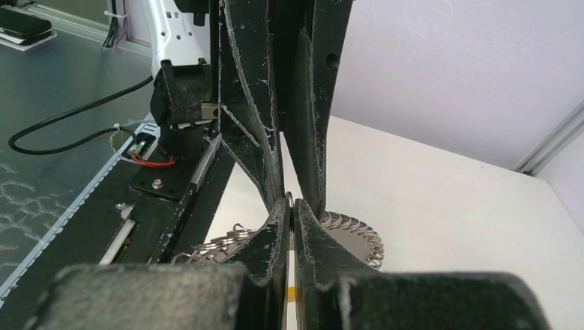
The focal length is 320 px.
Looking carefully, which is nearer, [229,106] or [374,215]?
[229,106]

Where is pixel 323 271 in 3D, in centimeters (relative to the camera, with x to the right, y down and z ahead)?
(0.7, 2.4, 7.1)

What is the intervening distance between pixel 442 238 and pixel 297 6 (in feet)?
1.582

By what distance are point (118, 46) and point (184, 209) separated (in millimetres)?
462

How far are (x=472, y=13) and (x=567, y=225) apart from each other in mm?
467

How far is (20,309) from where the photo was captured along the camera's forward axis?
1.005 feet

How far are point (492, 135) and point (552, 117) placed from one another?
0.126 m

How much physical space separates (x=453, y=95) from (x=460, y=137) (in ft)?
0.402

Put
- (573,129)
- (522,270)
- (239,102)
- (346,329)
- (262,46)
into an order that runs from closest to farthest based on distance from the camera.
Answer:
(346,329)
(262,46)
(239,102)
(522,270)
(573,129)

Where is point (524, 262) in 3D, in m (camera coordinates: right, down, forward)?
(0.394, 0.165, 0.534)

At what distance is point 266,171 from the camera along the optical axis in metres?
0.163

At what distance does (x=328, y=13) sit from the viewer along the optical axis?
15.9 centimetres

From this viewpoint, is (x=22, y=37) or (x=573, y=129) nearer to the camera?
(x=22, y=37)

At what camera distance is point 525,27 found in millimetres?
612

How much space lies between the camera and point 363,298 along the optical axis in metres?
0.031

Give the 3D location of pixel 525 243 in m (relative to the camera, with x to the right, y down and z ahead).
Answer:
(0.422, 0.142, 0.571)

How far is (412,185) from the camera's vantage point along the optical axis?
1.999 ft

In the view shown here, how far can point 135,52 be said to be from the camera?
2.255 feet

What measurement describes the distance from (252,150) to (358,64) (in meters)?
0.584

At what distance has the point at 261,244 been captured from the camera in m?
0.091

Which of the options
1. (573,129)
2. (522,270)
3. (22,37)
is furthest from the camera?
(573,129)

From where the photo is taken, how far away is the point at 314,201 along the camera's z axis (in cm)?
16.0
